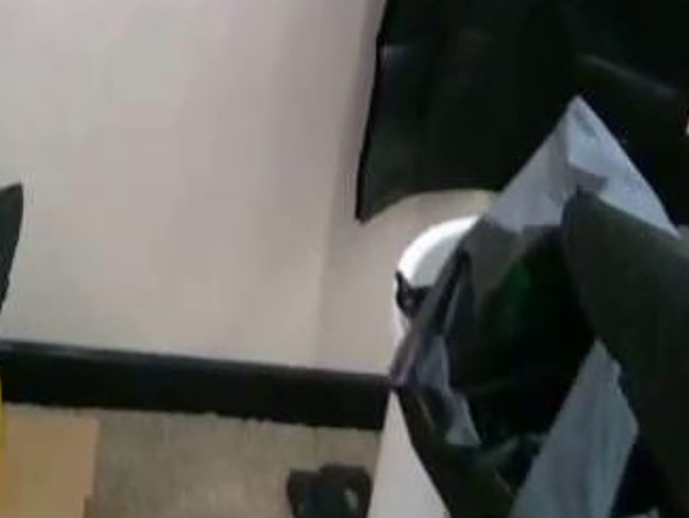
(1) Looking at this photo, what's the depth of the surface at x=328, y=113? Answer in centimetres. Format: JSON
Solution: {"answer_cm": 57.8}
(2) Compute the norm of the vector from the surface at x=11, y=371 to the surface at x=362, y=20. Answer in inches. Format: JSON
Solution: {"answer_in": 15.2}
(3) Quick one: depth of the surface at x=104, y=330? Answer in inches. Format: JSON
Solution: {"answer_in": 23.7}
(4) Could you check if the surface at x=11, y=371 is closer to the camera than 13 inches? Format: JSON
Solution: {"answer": false}
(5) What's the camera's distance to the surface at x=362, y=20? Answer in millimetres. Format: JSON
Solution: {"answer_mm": 558}
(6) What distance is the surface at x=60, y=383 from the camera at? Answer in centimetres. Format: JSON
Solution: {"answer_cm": 60.4}
